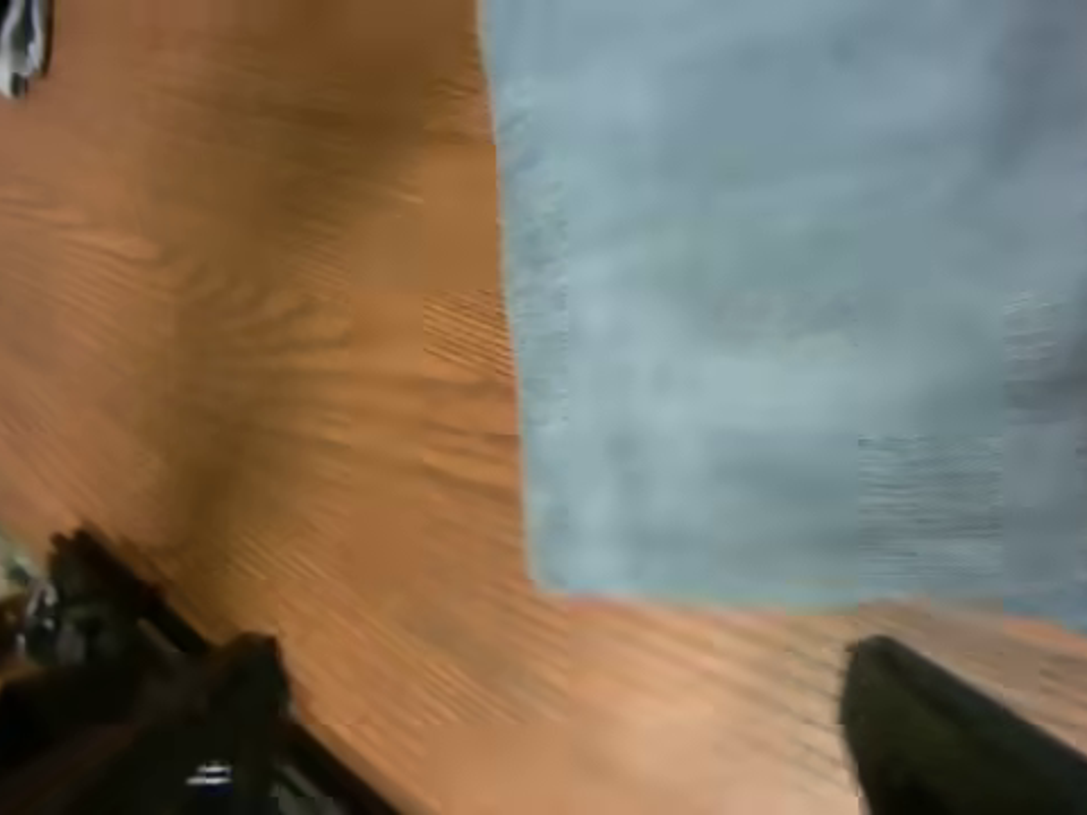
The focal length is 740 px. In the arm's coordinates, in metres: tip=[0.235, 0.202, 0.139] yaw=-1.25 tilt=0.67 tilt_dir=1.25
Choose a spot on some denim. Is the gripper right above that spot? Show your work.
Denim: pixel (841, 297)
Where the gripper would land: (829, 503)
Offset right in the image ~ 0.002 m
Offset up in the image ~ 0.061 m
Image right, in the arm's axes = (cos(yaw), sin(yaw)) = (cos(-1.25), sin(-1.25)) = (0.315, -0.949)
Image up, in the arm's axes = (-sin(yaw), cos(yaw)) = (0.949, 0.315)
Move = offset right * image right + offset up * image up = 0.002 * (0.315, -0.949) + 0.061 * (0.949, 0.315) = (0.059, 0.017) m
Goal = tip + move = (0.235, 0.202) + (0.059, 0.017) = (0.294, 0.219) m
Distance to move = sqrt(0.059**2 + 0.017**2) = 0.061 m
Lined up (within 0.02 m)? 0.061 >= 0.02, so no
